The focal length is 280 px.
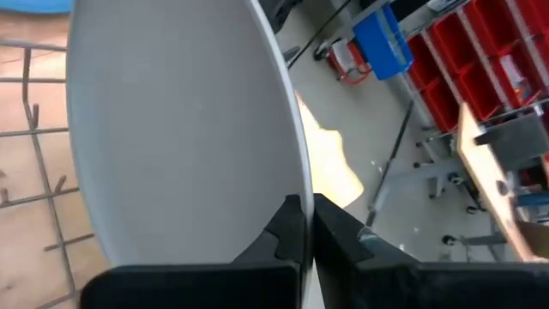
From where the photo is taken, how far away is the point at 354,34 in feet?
6.984

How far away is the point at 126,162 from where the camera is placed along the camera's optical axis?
19.4 cm

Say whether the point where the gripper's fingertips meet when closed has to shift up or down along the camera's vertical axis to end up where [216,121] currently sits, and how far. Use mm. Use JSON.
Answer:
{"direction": "up", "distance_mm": 36}

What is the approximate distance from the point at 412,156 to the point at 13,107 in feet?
9.892

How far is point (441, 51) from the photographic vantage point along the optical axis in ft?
8.398

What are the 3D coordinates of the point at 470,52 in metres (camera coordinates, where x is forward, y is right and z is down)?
(2.518, 1.784, -0.944)

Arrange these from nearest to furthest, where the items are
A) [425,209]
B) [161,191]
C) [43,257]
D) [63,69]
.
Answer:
[161,191] → [43,257] → [63,69] → [425,209]

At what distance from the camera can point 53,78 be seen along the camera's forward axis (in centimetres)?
33.7

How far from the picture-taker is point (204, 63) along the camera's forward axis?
0.136 meters

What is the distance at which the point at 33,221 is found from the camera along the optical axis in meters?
0.281

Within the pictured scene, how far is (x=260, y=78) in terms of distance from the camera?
0.114 metres

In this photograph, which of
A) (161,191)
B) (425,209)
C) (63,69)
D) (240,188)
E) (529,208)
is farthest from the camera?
(425,209)

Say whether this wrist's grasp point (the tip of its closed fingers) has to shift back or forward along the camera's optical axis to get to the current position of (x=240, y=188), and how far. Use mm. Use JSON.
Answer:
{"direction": "forward", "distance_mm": 28}

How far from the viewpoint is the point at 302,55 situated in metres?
2.144

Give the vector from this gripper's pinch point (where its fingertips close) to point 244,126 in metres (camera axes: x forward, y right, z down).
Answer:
(0.018, -0.025, -0.032)

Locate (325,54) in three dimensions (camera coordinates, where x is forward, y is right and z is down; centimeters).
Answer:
(224.0, 39.8, -81.9)

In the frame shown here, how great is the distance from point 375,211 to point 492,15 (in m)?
1.947

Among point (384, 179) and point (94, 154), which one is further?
point (384, 179)

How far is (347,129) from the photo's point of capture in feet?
7.266

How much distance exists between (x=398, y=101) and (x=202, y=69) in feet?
10.728

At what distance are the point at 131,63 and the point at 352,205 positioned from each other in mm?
1906

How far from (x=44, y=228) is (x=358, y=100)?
2477 mm

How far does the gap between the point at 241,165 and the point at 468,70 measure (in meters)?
3.180

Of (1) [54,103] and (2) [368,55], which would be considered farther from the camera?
(2) [368,55]

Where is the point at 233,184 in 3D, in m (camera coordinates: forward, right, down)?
(0.140, -0.022, 0.015)

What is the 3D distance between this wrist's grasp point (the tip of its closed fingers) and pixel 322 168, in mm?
485

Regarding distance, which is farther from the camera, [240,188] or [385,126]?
[385,126]
